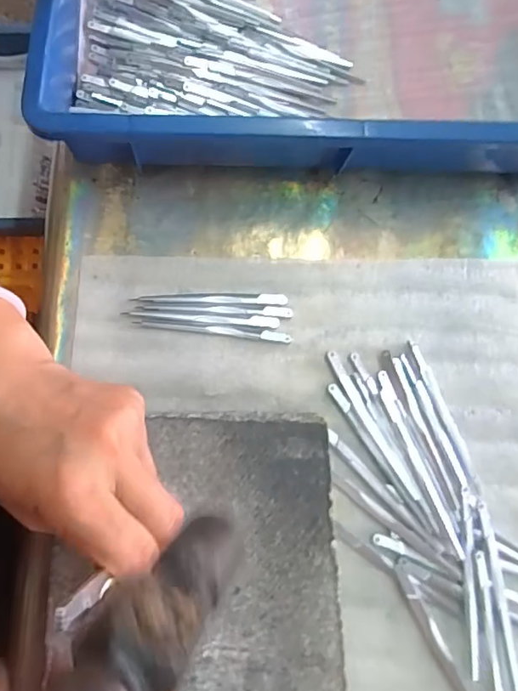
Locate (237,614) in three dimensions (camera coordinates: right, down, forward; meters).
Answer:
(-0.015, 0.133, 0.289)

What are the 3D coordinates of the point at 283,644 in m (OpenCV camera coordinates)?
(0.008, 0.146, 0.290)

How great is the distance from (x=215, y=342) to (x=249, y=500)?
0.111m

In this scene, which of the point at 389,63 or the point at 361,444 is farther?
the point at 389,63

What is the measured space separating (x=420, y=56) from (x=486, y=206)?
0.434 ft

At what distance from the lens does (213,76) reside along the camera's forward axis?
1.219 ft

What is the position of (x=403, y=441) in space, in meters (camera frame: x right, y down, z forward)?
(0.087, 0.056, 0.360)

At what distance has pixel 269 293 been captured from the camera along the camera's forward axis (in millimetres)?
377

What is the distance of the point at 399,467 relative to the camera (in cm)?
35.9

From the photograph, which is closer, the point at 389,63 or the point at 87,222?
the point at 87,222

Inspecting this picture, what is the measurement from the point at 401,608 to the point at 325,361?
0.153 m

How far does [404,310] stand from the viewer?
1.262 ft

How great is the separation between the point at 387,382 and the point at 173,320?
0.150 metres

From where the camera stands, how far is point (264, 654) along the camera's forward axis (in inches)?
11.34

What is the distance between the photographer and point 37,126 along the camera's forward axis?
0.297 metres

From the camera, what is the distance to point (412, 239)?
1.301 feet

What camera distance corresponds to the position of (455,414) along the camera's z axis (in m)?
0.377

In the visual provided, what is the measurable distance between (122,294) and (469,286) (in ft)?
0.809

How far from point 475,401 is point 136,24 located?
1.229 ft

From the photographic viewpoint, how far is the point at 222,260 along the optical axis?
37.3cm
